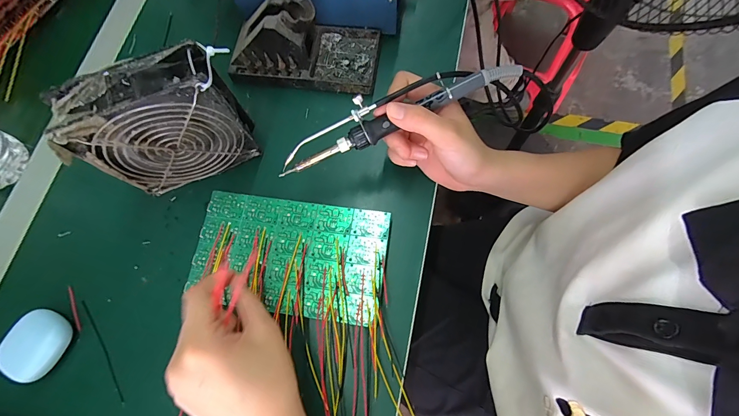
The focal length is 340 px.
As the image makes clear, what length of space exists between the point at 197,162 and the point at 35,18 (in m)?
0.347

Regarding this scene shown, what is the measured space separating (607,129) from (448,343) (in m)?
1.144

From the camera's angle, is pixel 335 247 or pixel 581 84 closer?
pixel 335 247

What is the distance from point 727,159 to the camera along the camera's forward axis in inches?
7.87

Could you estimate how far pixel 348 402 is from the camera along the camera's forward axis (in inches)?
11.07

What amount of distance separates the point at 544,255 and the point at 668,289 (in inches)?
6.05

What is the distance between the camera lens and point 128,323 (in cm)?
31.3

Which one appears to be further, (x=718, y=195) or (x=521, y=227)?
(x=521, y=227)

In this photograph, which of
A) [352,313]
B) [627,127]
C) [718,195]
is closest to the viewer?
[718,195]

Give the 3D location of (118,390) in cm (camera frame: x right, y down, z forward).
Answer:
(-22.0, 16.0, 29.6)

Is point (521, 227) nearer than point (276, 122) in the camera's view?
No

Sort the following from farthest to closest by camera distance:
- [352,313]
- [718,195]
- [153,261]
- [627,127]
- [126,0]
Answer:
[627,127], [126,0], [153,261], [352,313], [718,195]

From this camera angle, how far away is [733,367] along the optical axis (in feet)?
0.477

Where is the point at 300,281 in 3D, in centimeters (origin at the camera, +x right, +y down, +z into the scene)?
(-6.2, 6.6, 30.3)

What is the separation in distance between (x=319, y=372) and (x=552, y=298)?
21.2 centimetres

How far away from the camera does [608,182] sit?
0.289 metres

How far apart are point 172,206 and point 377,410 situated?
27.5cm

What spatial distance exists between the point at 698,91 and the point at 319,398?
1.608 metres

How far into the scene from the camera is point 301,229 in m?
0.316

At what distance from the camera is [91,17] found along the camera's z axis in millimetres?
483

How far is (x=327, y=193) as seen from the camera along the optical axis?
0.390 meters

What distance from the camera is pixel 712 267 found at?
163 millimetres

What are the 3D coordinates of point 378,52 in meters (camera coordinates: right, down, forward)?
(0.010, -0.171, 0.372)
